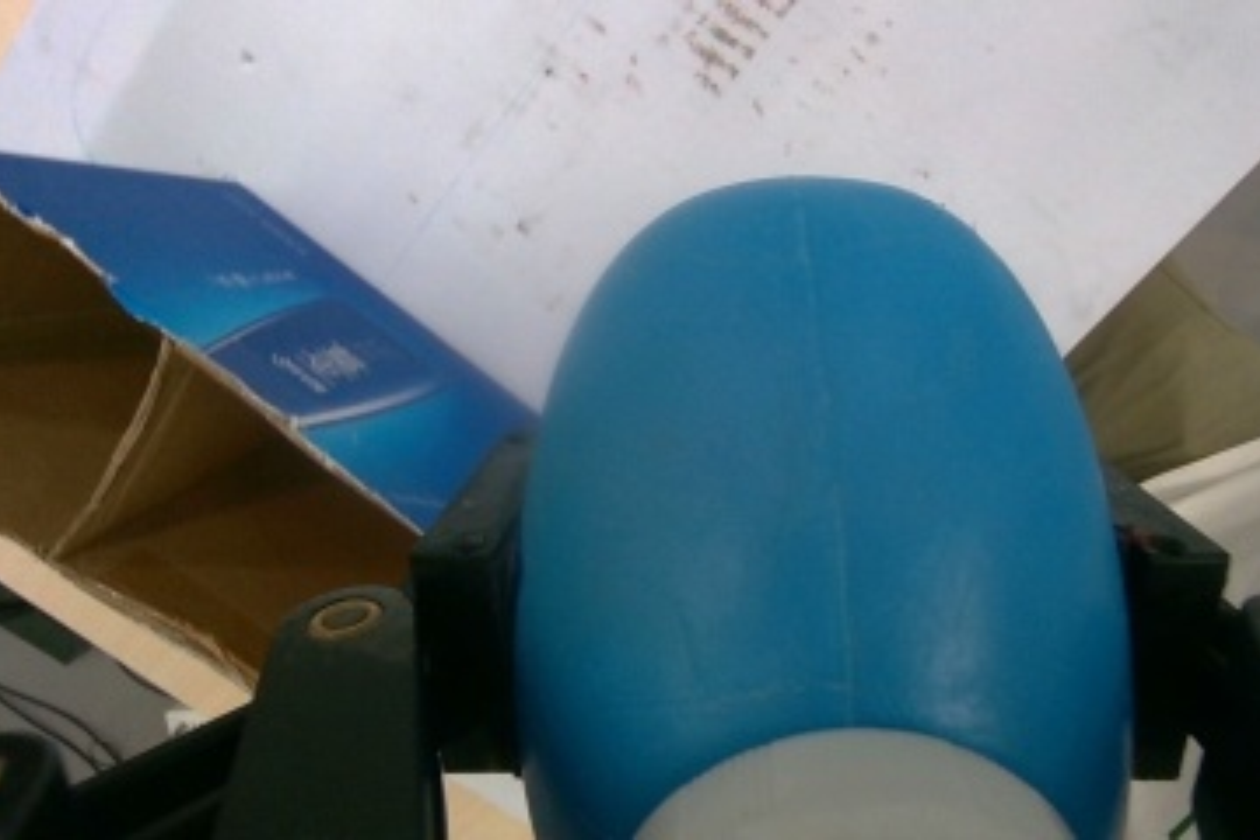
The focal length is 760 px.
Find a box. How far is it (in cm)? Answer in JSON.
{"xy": [229, 428], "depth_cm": 32.9}
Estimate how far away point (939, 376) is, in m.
0.076
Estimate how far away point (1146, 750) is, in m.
0.079
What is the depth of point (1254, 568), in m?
0.436
